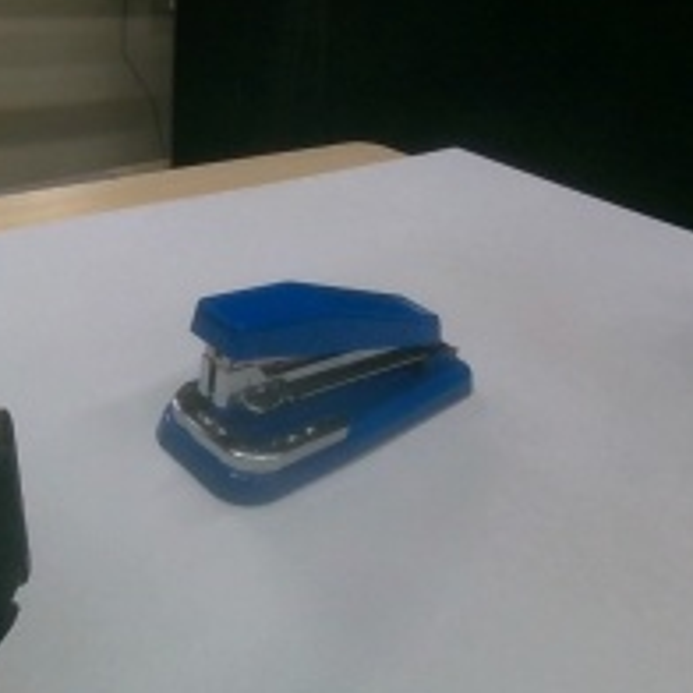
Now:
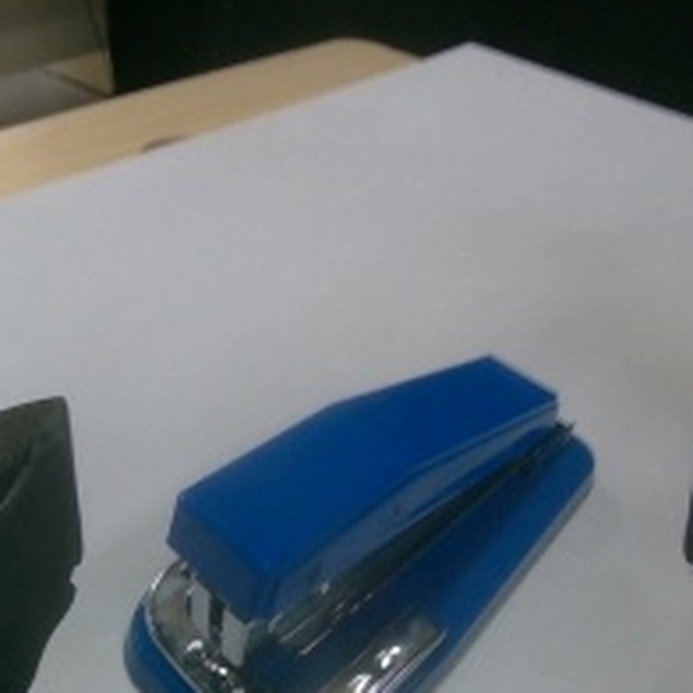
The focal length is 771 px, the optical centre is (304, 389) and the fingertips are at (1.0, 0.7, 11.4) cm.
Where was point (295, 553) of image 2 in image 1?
[254, 325]
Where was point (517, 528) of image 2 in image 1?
[410, 397]
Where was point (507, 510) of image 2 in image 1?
[404, 386]
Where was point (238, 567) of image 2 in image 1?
[224, 327]
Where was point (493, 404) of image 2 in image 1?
[393, 307]
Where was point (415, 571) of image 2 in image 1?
[335, 394]
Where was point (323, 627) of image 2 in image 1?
[273, 400]
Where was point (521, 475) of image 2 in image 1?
[415, 368]
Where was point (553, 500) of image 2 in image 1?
[438, 388]
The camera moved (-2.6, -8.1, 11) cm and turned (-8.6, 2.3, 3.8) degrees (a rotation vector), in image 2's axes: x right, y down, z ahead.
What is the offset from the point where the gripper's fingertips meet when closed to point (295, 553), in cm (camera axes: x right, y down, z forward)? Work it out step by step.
Match in image 1: (254, 325)
Lens distortion: small
Corrected for the turn = (254, 325) rotated by (8.6, -2.3, -3.8) degrees = (213, 210)
Shift in y = 210 − 553 = -343 px
Pixels from centre = 210 − 389 = -179 px
Depth = (focal length × move down − pixels from centre × move ahead) ÷ shift = (771 × (-8.1) − (-179) × 11) ÷ (-343) = (-6245.1 − (-1969)) ÷ (-343) = -4276.1 ÷ (-343) = 12.5 cm
Right of the camera = (x − centre x) × depth ÷ focal length = (295 − 304) × 12.5 ÷ 771 = -0.1 cm
Down from the camera = (y − centre y) × depth ÷ focal length = (553 − 389) × 12.5 ÷ 771 = 2.7 cm
From the fingertips = (right, down, depth) − fingertips = (-0.1, 2.7, 12.5) − (1.0, 0.7, 11.4) = (-1.1, 2.0, 1.1) cm
Is that point where the fingertips would close? no
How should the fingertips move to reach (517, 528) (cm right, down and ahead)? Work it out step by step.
Match in image 1: (410, 397)
Lens distortion: small
Corrected for the turn = (410, 397) rotated by (8.6, -2.3, -3.8) degrees = (376, 275)
Shift in y = 275 − 528 = -253 px
Pixels from centre = 275 − 389 = -114 px
Depth = (focal length × move down − pixels from centre × move ahead) ÷ shift = (771 × (-8.1) − (-114) × 11) ÷ (-253) = (-6245.1 − (-1254)) ÷ (-253) = -4991.1 ÷ (-253) = 19.7 cm
Right of the camera = (x − centre x) × depth ÷ focal length = (517 − 304) × 19.7 ÷ 771 = 5.4 cm
Down from the camera = (y − centre y) × depth ÷ focal length = (528 − 389) × 19.7 ÷ 771 = 3.6 cm
From the fingertips = (right, down, depth) − fingertips = (5.4, 3.6, 19.7) − (1.0, 0.7, 11.4) = (4.4, 2.9, 8.3) cm
Is that point where the fingertips would close? no
